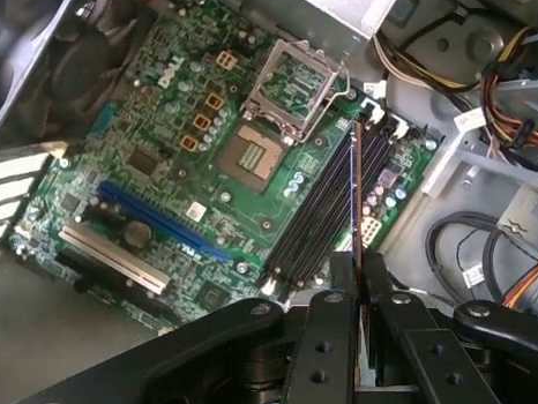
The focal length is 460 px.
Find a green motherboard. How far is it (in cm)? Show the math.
Location: (174, 143)
Opposite edges: (111, 304), (266, 34)
Span in the image = √((266 - 111)² + (304 - 34)²) = 311 px
Actual span ≈ 23.9 cm
Distance = focal length · actual span / span in the image = 460 · 23.9 / 311 = 35.4 cm
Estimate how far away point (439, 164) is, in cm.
35.6
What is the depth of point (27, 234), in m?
0.344
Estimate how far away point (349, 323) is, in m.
0.103
